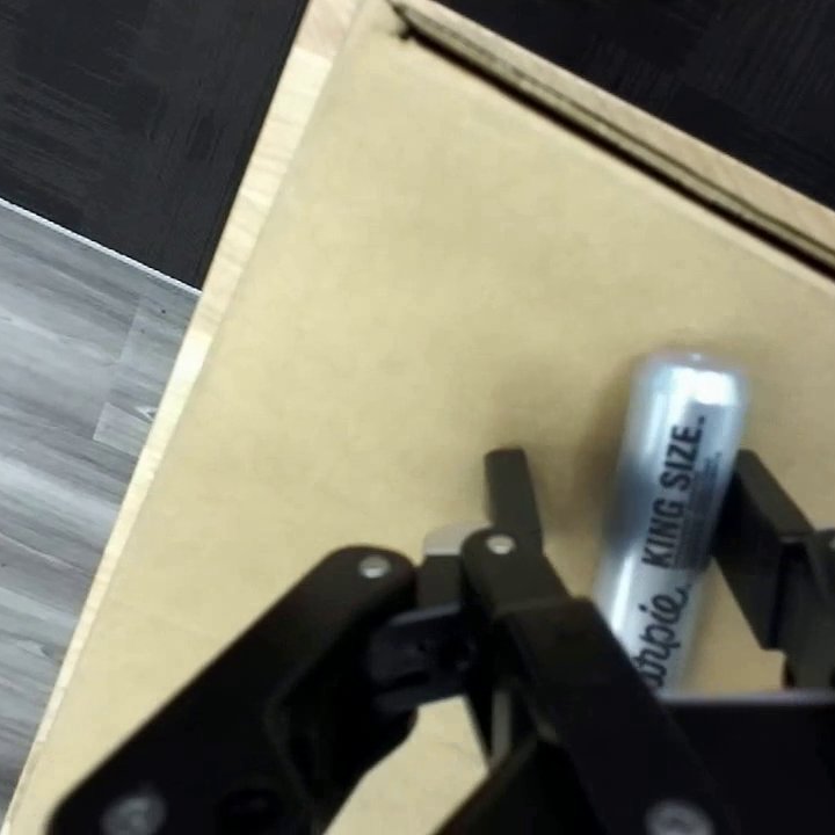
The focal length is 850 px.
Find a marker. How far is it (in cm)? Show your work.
Pixel: (674, 487)
Opposite edges: (613, 510), (714, 529)
Span in the image = √((714 - 613)² + (529 - 510)²) = 103 px
True span ≈ 1.9 cm
Depth = focal length × true span / span in the image = 850 × 1.9 / 103 = 15.7 cm
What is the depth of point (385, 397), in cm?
16.7
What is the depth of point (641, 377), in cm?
16.0
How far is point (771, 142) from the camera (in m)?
1.073
